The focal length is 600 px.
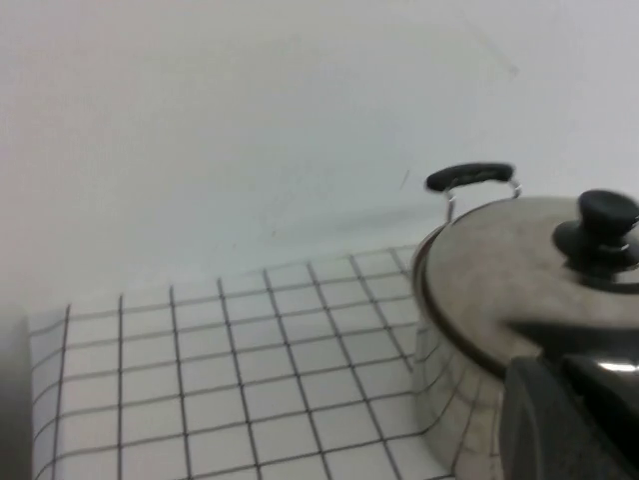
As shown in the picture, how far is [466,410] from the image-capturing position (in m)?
0.396

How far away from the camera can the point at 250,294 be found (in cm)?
59.3

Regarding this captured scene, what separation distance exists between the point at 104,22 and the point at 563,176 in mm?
511

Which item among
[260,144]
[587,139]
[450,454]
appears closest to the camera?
[450,454]

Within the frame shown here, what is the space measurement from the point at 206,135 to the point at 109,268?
0.516ft

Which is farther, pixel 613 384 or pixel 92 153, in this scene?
pixel 92 153

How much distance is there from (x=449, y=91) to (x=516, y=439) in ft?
1.686

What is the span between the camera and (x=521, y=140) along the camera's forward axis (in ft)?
2.107

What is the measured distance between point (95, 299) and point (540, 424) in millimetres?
546

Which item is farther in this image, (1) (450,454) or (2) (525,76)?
(2) (525,76)

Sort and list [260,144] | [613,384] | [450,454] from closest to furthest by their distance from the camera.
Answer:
[613,384]
[450,454]
[260,144]

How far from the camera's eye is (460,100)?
1.919 feet

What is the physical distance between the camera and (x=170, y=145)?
0.512 m

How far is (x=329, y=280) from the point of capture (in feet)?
2.017

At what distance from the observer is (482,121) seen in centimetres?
60.9

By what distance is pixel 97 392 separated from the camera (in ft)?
1.602

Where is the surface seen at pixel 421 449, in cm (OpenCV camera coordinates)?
(7.9, 15.1, 45.4)

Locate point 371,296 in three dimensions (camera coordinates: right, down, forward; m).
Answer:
(0.056, 0.048, 0.597)

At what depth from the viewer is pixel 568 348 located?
0.343 meters

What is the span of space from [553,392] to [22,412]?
0.646 meters

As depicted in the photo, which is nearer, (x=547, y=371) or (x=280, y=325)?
(x=547, y=371)

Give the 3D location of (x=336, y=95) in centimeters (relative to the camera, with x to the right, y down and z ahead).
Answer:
(1.9, -13.6, 53.5)

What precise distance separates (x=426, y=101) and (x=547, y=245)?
0.721 feet
